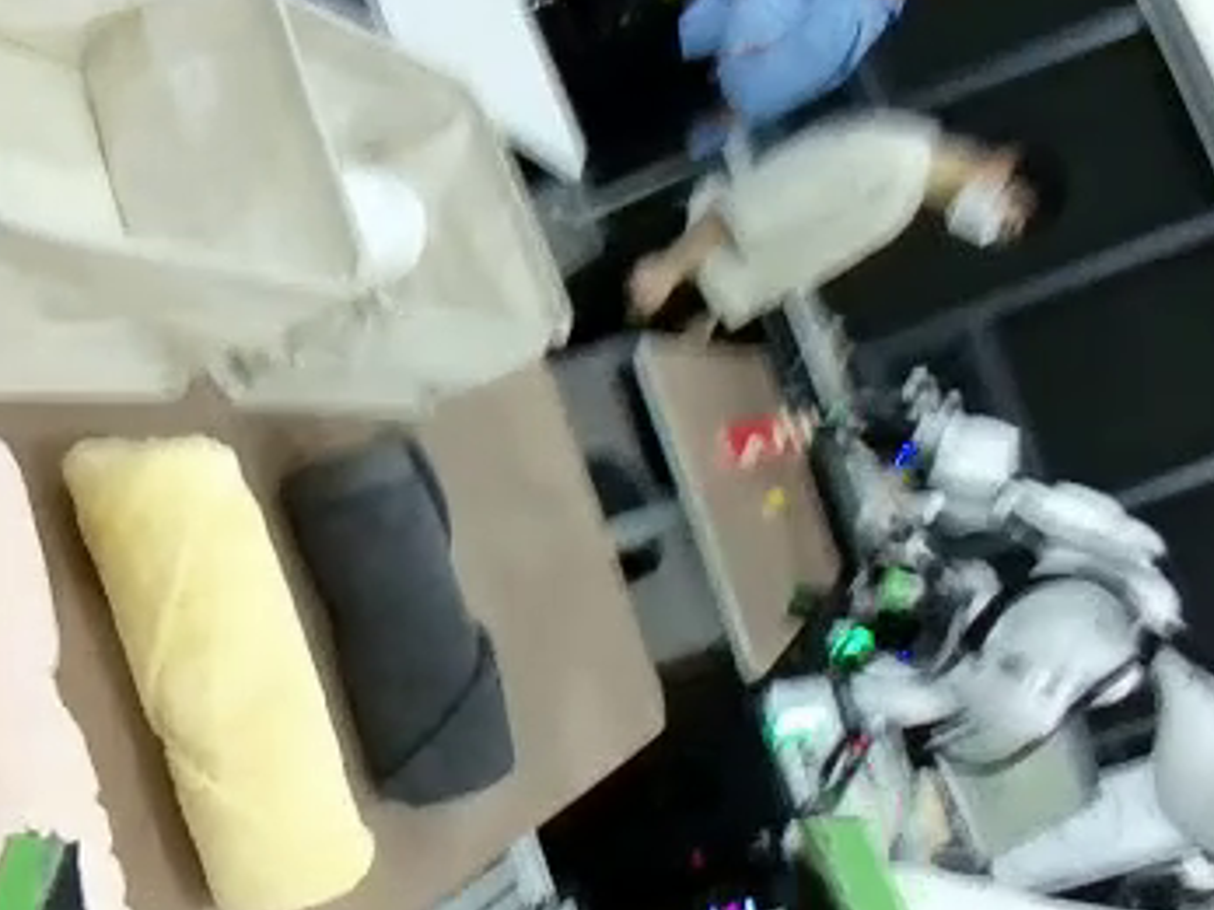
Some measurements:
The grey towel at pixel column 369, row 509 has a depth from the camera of 69.8 cm.
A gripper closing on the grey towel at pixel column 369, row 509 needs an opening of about 7.5 cm.
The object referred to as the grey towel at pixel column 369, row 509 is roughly 19.9 cm long.
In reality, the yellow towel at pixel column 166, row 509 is 7.7 cm wide.
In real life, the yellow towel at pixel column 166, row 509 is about 21.3 cm long.
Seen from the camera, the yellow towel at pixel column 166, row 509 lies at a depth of 54.1 cm.
